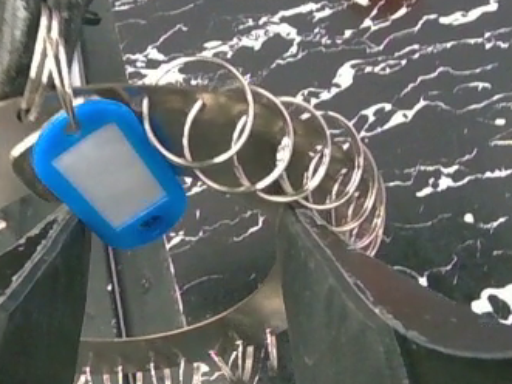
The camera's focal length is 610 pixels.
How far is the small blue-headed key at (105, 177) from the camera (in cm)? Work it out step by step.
Physical span ≈ 2.1 cm
Edges: (66, 205), (153, 145)
Span in pixels = √((153 − 66)² + (205 − 145)²) = 106 px
Distance from the camera = focal length × physical span / span in pixels = 610 × 2.1 / 106 = 12.1 cm
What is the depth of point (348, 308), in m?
0.084
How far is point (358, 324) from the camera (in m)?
0.079
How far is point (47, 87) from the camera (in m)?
0.120
